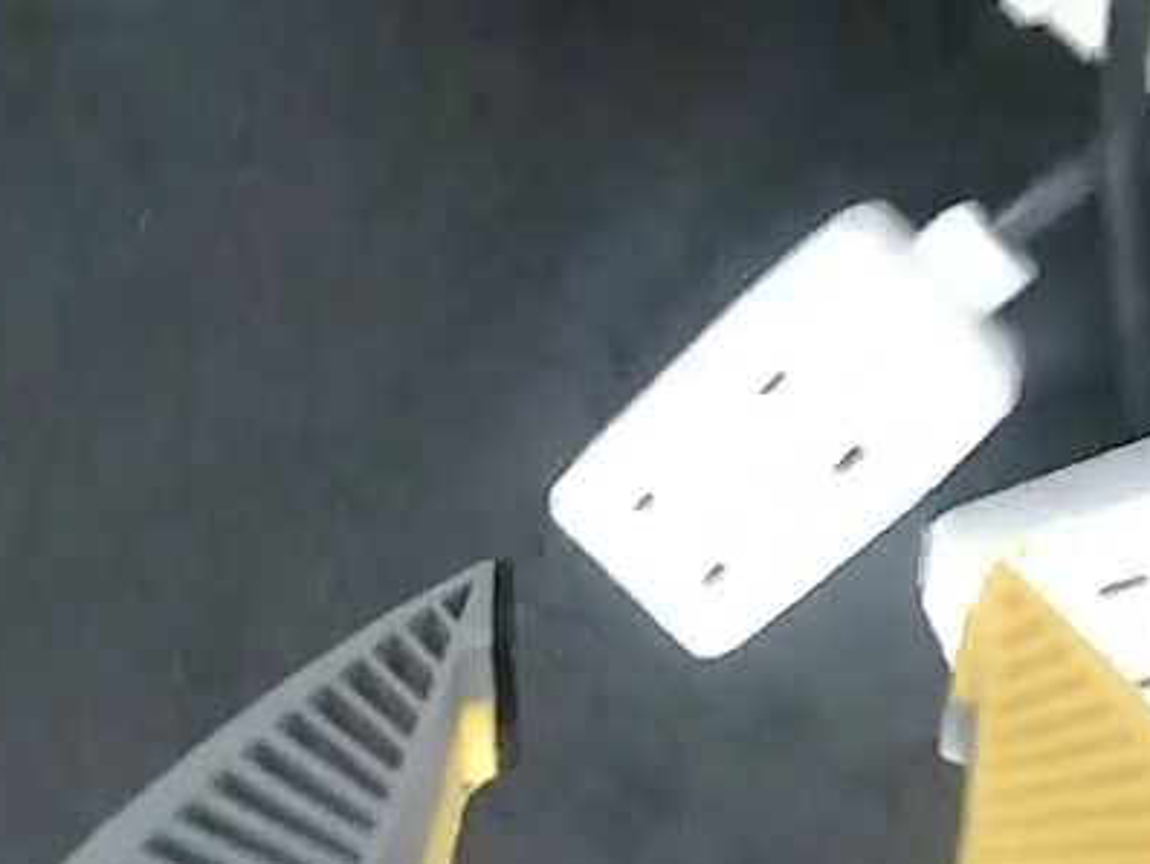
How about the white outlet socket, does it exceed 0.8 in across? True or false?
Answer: True.
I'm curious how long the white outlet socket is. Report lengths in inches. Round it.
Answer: 2 in.
